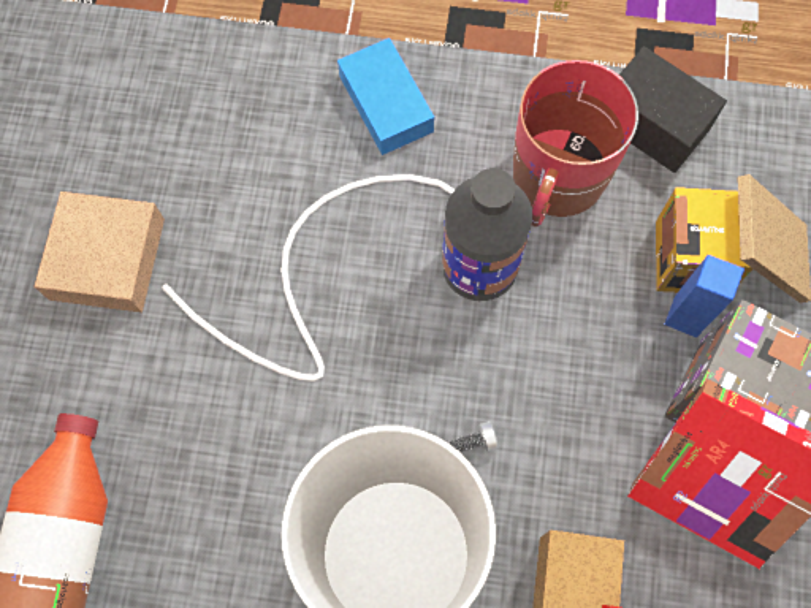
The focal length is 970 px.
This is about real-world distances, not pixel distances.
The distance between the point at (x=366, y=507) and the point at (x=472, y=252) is 0.212 metres.
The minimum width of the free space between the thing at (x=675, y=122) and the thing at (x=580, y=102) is 0.018 metres.
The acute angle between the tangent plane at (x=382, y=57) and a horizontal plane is 0°.
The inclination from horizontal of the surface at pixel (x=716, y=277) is 0°.
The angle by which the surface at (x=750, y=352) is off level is 0°.
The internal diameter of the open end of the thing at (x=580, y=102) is 0.085 metres.
